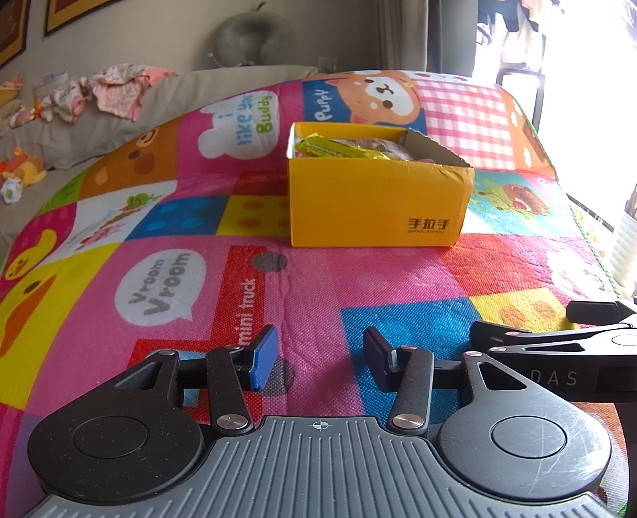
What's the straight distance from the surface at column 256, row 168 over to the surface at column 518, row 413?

0.434 meters.

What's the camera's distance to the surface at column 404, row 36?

0.675 meters.

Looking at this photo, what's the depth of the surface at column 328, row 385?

0.145 meters.

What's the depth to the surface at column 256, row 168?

0.422 meters.

